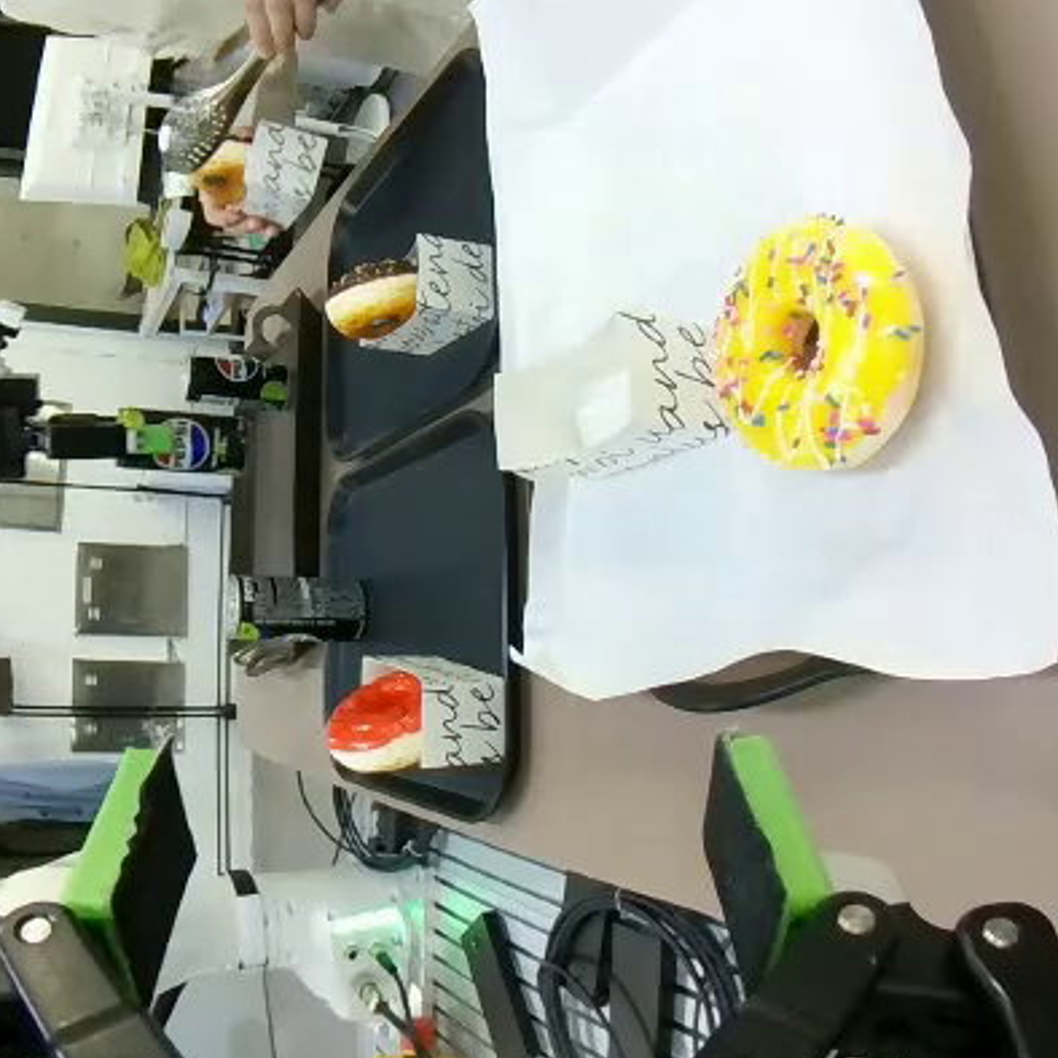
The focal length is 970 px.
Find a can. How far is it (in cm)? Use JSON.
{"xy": [269, 610], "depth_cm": 77.4}
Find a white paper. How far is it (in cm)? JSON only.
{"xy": [712, 55], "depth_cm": 41.0}
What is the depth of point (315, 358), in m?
0.964
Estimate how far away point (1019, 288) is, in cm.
28.3
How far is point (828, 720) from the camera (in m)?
0.353
